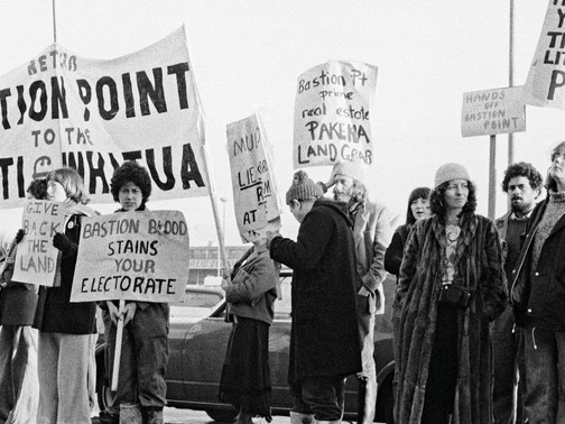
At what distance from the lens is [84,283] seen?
369 inches

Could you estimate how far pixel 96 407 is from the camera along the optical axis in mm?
12327

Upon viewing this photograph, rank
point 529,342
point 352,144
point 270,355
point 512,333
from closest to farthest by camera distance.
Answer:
point 529,342, point 512,333, point 270,355, point 352,144

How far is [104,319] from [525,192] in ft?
12.2

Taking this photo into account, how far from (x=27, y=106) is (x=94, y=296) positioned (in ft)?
10.4

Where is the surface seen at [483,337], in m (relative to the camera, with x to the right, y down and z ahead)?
(1.27, 0.79, 7.74)

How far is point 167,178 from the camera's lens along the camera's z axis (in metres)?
10.3

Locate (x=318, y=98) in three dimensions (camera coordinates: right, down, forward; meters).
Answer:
(0.41, -1.29, 13.70)

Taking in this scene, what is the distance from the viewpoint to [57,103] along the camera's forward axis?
11450 millimetres

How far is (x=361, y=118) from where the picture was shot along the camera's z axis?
548 inches

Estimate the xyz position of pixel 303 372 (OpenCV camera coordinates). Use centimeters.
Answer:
(14, 110, 833)

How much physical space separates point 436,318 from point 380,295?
2.47m

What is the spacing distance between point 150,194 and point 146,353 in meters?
1.59

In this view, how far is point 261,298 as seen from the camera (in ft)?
34.8

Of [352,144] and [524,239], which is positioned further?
[352,144]

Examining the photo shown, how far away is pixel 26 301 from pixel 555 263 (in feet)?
15.7

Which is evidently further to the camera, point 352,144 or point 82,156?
point 352,144

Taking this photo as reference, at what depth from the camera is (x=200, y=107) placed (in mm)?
10438

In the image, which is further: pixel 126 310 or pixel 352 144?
pixel 352 144

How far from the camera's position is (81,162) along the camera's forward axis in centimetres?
1108

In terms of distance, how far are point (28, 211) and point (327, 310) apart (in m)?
2.92

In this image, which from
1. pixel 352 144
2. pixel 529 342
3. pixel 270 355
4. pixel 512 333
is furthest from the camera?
pixel 352 144

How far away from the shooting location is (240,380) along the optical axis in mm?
10553
